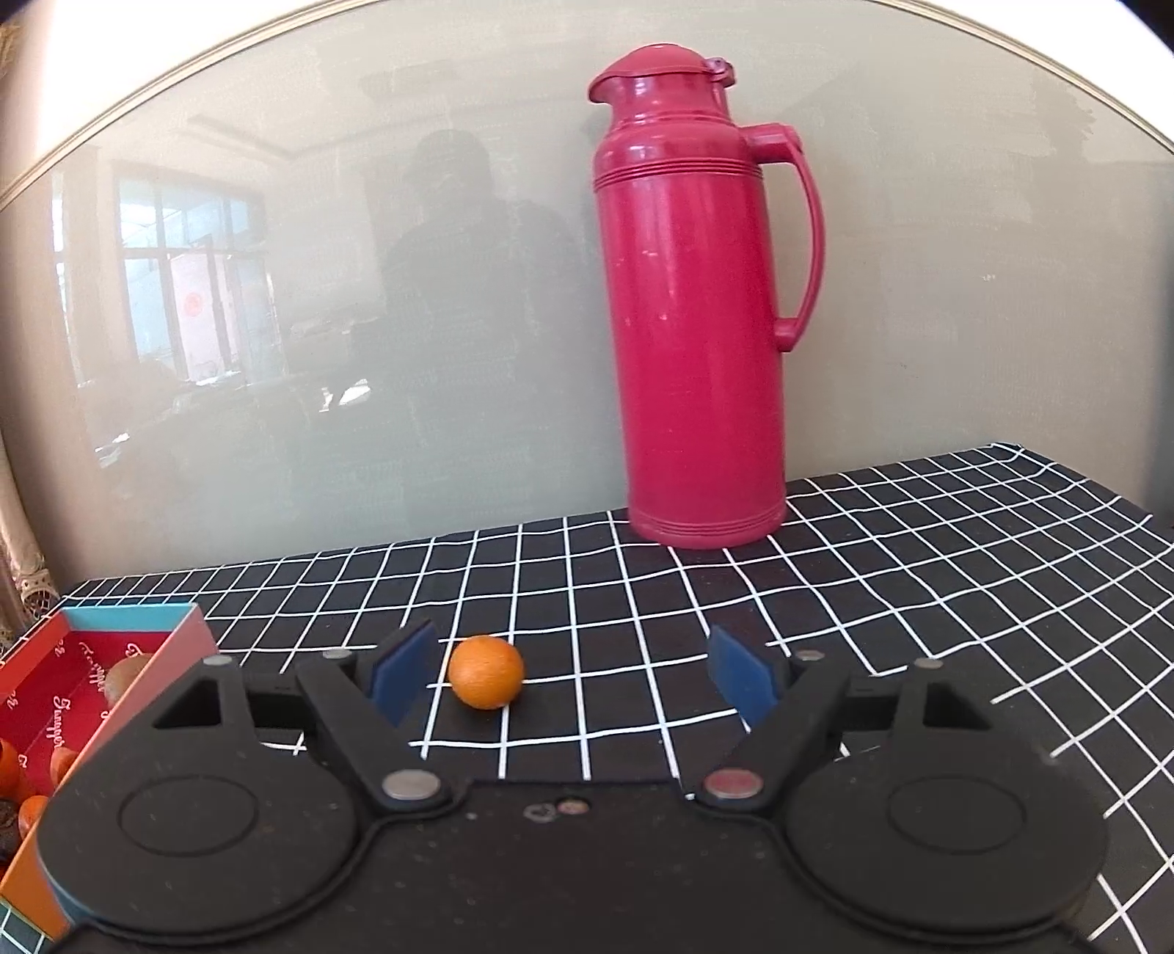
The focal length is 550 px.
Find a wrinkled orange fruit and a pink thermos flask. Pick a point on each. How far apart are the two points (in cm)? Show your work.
Wrinkled orange fruit: at (486, 671), depth ≈ 25.1 cm
Pink thermos flask: at (698, 332), depth ≈ 34.9 cm
Difference in the image plane ≈ 23.1 cm
Depth difference = 34.9 − 25.1 = 9.8 cm
Total distance = √(difference in the image plane² + depth difference²) = √(23.1² + 9.8²) = 25.1 cm
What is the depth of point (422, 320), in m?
0.44
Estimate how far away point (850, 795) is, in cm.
5.1
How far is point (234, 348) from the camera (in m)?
0.43
